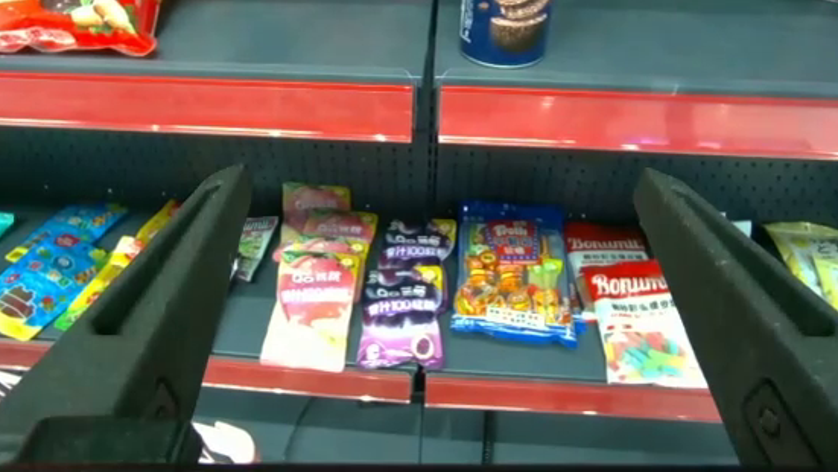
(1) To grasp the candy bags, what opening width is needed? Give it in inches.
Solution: It's about 4.6 in across.
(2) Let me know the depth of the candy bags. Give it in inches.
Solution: Its depth is about 27.0 in.
